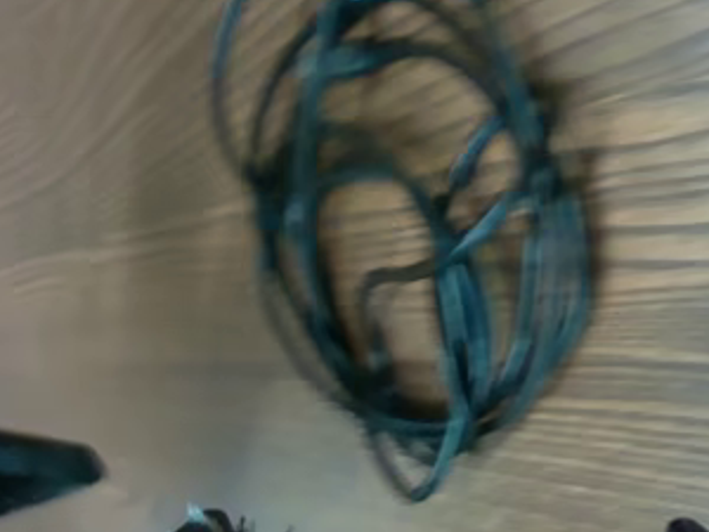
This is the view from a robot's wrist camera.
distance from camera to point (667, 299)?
Approximately 19.7 cm.
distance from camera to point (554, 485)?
Approximately 24.7 cm.
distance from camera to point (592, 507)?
Approximately 23.7 cm.
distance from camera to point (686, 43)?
Approximately 17.6 cm.
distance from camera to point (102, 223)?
Approximately 44.8 cm.
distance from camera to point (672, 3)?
Approximately 17.6 cm.
